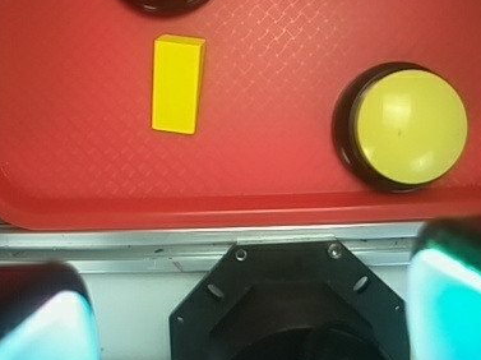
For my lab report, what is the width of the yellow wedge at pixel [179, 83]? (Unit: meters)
0.030 m
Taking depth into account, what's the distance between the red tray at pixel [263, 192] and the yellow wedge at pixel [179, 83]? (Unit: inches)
3.6 in
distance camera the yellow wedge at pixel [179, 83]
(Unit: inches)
10.8 in
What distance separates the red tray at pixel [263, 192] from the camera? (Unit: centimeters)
28.3 cm
